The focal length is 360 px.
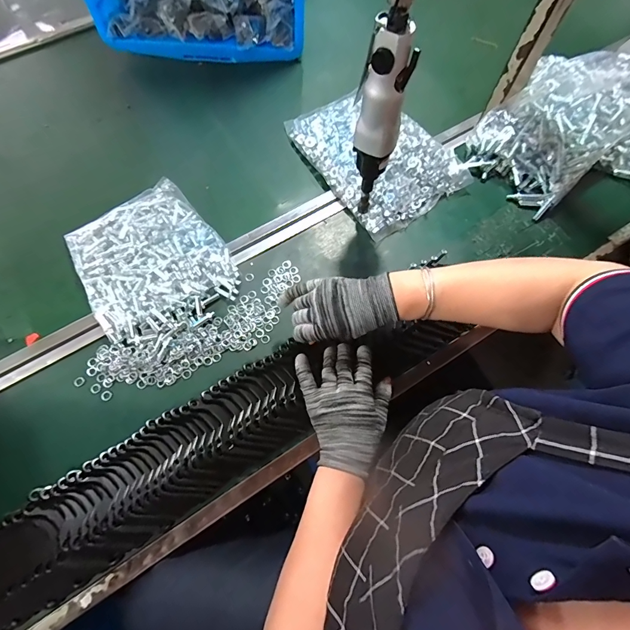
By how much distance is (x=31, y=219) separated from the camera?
57.6cm

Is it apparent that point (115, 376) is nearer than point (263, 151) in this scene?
Yes

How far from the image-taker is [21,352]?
49.8 centimetres

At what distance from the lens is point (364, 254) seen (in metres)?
0.555

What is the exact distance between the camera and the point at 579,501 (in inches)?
7.85

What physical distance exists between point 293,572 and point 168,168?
60.1 cm

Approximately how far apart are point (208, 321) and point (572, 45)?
4.108 ft

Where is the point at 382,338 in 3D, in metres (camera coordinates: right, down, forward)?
(0.093, 0.031, 0.489)

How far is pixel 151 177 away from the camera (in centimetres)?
59.0

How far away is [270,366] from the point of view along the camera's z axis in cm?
46.4

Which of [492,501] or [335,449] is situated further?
[335,449]

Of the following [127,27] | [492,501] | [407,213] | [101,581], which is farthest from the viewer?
[127,27]

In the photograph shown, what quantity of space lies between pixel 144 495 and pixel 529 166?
72.2 cm

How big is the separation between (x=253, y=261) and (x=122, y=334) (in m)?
0.209

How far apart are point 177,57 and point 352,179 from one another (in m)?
0.460

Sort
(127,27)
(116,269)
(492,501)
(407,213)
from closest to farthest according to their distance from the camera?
(492,501)
(116,269)
(407,213)
(127,27)

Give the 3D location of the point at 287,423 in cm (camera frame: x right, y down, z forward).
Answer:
(-3.4, 13.5, 44.6)

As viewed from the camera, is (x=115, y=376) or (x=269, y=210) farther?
(x=269, y=210)

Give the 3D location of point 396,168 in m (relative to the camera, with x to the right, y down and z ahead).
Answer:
(0.128, -0.230, 0.562)

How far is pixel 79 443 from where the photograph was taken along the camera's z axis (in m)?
0.455

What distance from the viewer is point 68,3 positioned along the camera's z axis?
0.751 metres

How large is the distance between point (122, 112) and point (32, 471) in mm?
606

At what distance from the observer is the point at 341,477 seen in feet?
1.329
